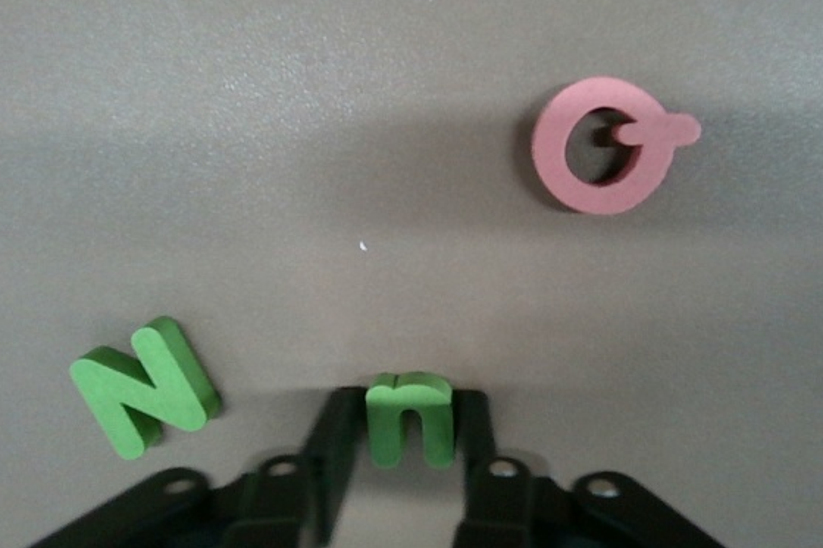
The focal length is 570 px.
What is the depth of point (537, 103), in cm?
14.2
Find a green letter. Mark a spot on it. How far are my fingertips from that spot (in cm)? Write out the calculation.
Where the fingertips would meet: at (405, 446), depth ~ 16.4 cm
Green letter: at (163, 385), depth ~ 15.2 cm
Ahead = object depth - fingertip depth = 15.2 - 16.4 = -1.2 cm
Right of the fingertips ~ -6.4 cm
Down from the fingertips ~ -2.1 cm
Total distance = sqrt(ahead**2 + right**2 + down**2) = sqrt((-1.2)**2 + (-6.4)**2 + (-2.1)**2) = 6.8 cm
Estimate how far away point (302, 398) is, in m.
0.159
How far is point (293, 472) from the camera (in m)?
0.117
